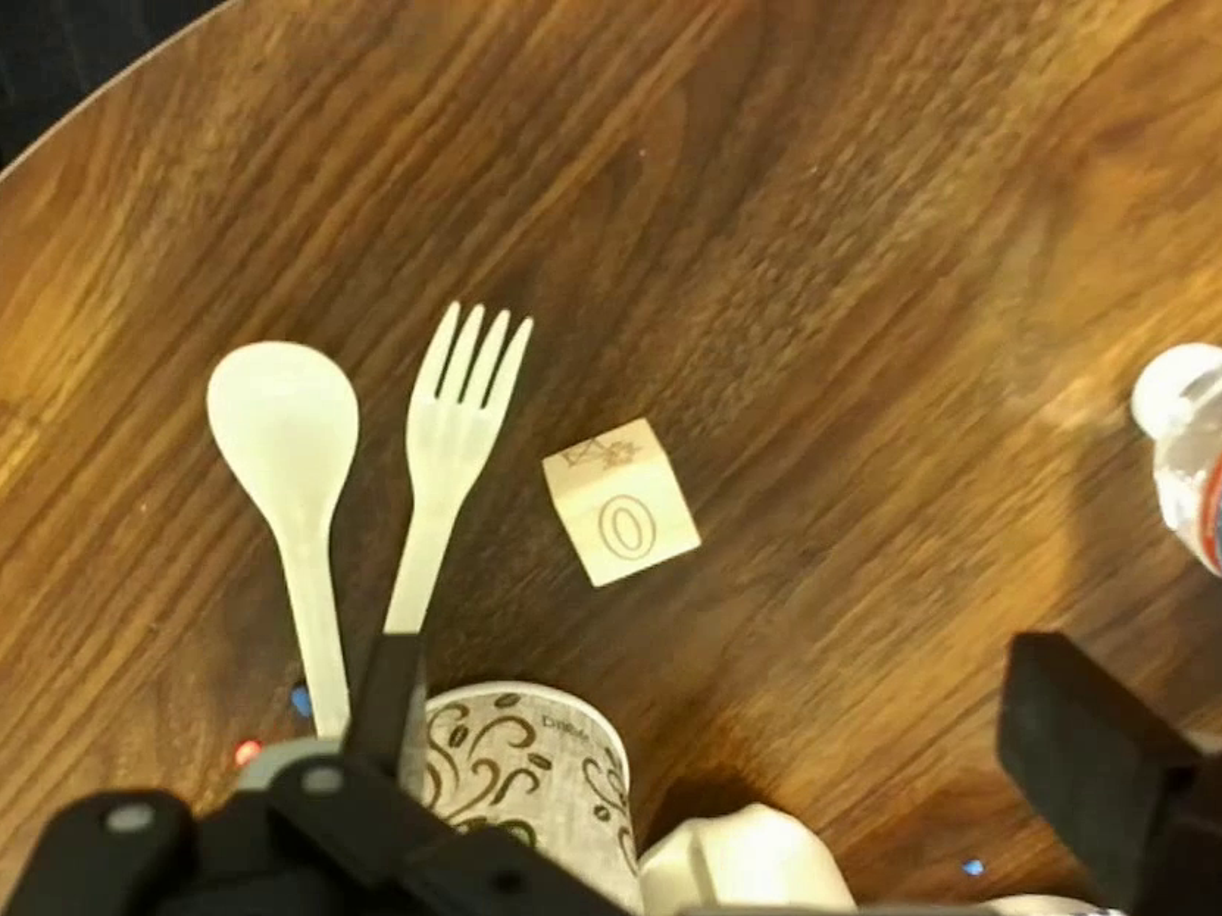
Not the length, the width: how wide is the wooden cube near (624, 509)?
1.2 inches
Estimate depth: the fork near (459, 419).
11.1 inches
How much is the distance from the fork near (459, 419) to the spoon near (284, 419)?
1.8 inches
